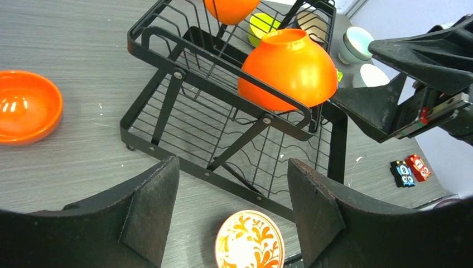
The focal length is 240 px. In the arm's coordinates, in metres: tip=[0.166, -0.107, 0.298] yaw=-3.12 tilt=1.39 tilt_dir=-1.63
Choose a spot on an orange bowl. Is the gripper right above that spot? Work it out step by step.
Orange bowl: at (30, 94)
Where the gripper would land: (165, 227)
Error right in the picture ≈ -0.229 m
Error up in the picture ≈ 0.171 m
Picture right, in the arm's axes = (cos(yaw), sin(yaw)) = (cos(-3.12), sin(-3.12)) = (-1.000, -0.022)
Picture up, in the arm's axes = (-sin(yaw), cos(yaw)) = (0.022, -1.000)
Move = error right · picture right + error up · picture up = -0.229 · (-1.000, -0.022) + 0.171 · (0.022, -1.000) = (0.233, -0.166) m
Goal = tip + move = (0.166, -0.107) + (0.233, -0.166) = (0.399, -0.273) m
Length of the move = √(0.233² + (-0.166)²) = 0.286 m
Lined up (within 0.02 m)? 0.286 ≥ 0.02, so no
